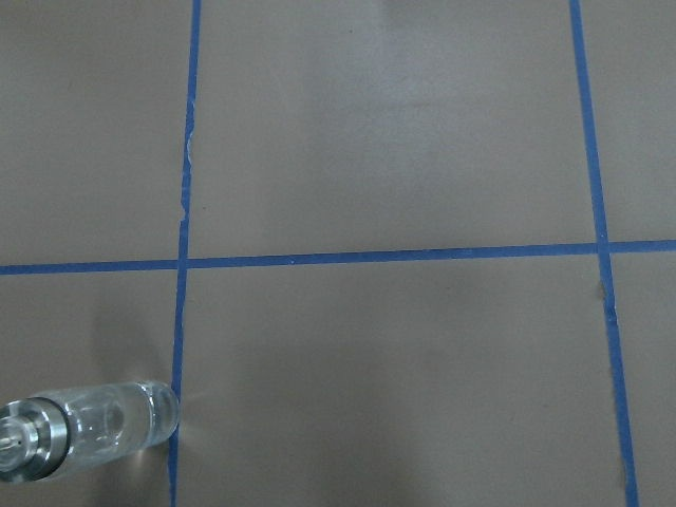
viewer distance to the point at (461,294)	455 mm
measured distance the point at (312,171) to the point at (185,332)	203 mm
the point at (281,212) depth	490 mm
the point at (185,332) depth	481 mm
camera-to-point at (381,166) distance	485 mm
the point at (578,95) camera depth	473 mm
